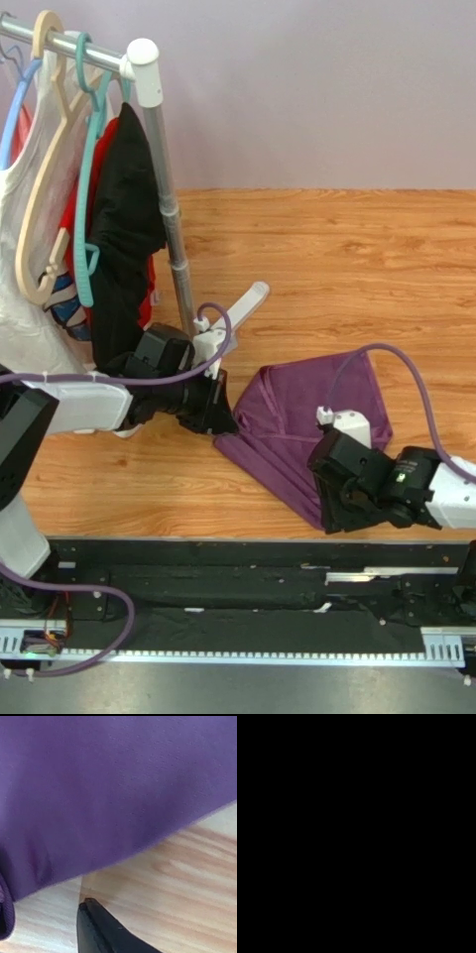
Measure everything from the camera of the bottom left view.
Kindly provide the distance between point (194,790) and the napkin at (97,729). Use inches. Somewhere around 1.2 in.
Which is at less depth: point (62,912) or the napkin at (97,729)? Going with the napkin at (97,729).
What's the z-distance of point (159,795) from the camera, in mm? The camera is 130 mm from point (159,795).
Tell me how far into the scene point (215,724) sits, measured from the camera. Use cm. Approximately 12.3 cm.
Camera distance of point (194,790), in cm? It's 13.0 cm away.
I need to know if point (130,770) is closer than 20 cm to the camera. yep
